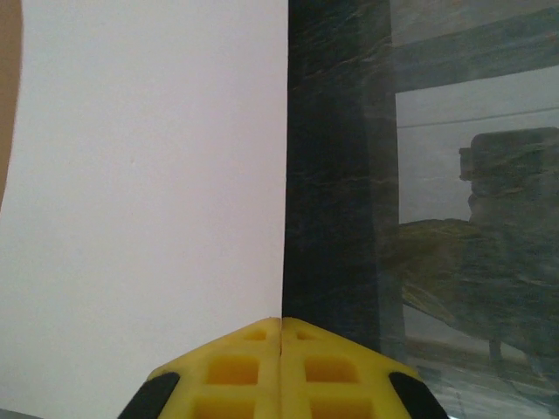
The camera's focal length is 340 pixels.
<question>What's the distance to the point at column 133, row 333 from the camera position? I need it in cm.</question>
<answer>about 18.3 cm</answer>
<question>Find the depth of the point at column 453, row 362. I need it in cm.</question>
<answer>about 13.4 cm</answer>
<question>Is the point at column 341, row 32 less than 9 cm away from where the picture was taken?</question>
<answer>no</answer>
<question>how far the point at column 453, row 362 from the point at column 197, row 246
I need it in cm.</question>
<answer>about 12.0 cm</answer>
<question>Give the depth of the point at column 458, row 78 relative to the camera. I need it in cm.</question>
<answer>about 12.2 cm</answer>
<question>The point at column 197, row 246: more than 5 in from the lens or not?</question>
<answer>yes</answer>
